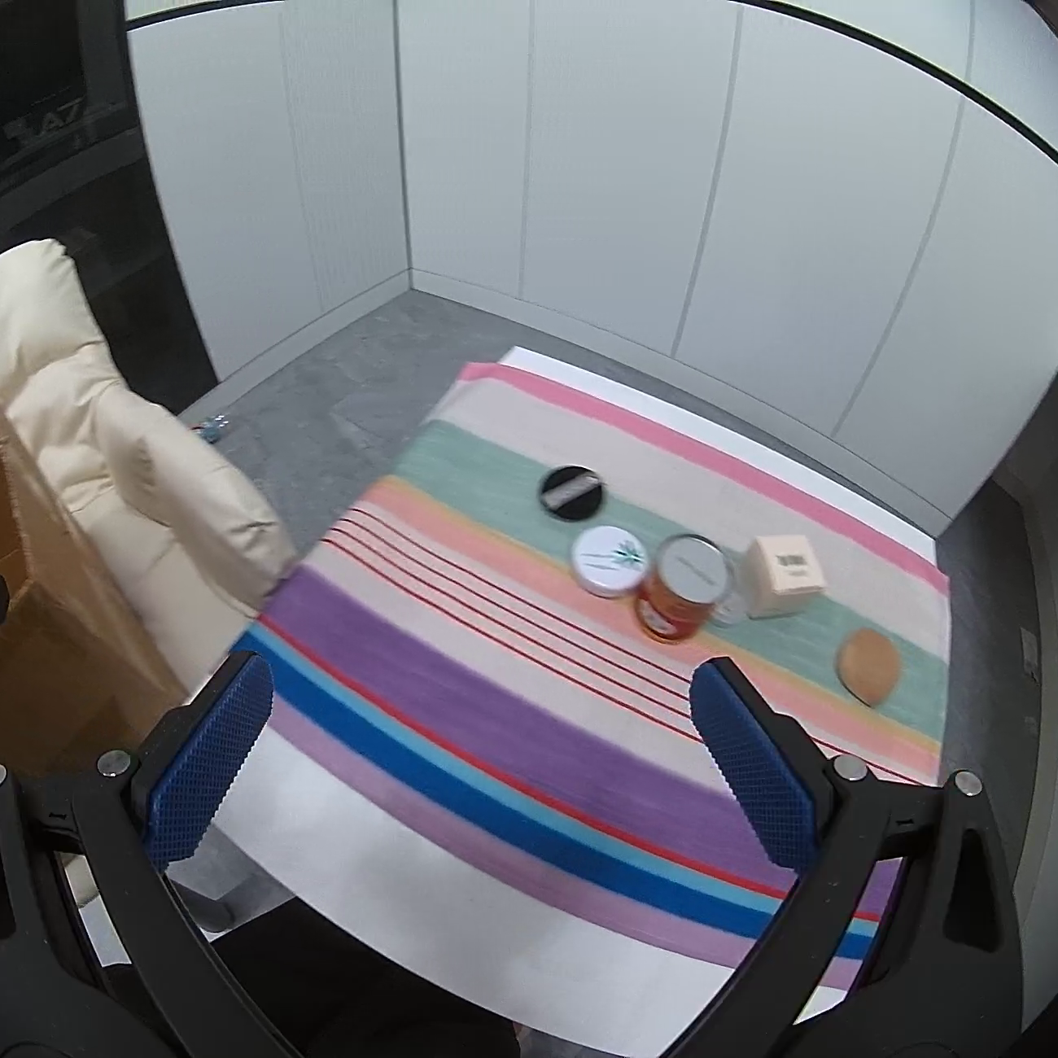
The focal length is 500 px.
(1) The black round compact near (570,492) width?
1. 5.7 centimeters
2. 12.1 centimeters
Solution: 1. 5.7 centimeters
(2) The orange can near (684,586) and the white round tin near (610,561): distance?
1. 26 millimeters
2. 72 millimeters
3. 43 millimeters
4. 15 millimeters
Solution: 2. 72 millimeters
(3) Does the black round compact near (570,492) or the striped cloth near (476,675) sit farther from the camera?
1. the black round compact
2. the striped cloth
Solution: 1. the black round compact
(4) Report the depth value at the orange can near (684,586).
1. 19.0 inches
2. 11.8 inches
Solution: 2. 11.8 inches
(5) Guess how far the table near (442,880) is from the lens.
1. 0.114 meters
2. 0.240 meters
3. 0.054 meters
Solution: 2. 0.240 meters
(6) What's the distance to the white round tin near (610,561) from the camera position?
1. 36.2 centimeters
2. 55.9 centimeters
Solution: 1. 36.2 centimeters
